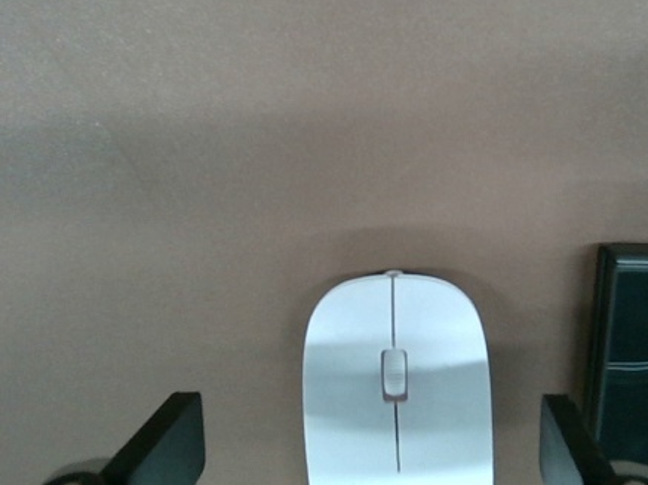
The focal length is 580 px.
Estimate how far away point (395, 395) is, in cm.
17.0
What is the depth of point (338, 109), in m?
0.170
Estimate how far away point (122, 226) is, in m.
0.182
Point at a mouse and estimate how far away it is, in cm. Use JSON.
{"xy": [395, 374], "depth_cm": 16.9}
